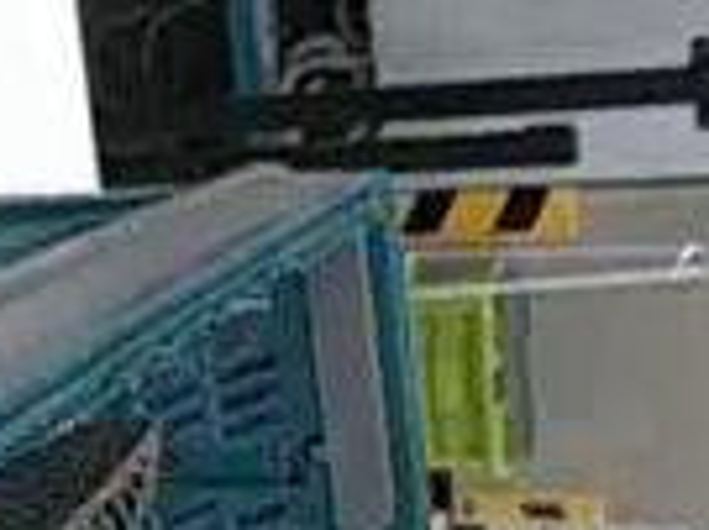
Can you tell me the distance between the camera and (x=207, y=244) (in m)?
0.37

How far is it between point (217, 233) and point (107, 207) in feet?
0.47

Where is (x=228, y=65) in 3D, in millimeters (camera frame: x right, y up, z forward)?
(-256, 424, 2483)

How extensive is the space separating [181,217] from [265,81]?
2085mm

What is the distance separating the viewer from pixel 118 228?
1.329 feet

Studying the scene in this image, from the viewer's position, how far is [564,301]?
2.31 m

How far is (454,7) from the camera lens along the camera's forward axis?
7.415 ft

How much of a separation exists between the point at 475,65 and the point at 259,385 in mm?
1798

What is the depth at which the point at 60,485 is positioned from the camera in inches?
6.49

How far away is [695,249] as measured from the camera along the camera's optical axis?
2030 mm

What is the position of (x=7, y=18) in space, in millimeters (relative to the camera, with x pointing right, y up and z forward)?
(-186, 138, 668)

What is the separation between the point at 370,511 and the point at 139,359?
9.61 inches

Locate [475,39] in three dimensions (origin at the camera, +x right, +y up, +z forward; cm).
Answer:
(24.0, 45.1, 225.7)

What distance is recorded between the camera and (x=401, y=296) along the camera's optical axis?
501 millimetres

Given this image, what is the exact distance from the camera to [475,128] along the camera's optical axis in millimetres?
2402

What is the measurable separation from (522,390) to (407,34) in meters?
0.75

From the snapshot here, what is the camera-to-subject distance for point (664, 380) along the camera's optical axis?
7.409ft

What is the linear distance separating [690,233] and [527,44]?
0.50 metres
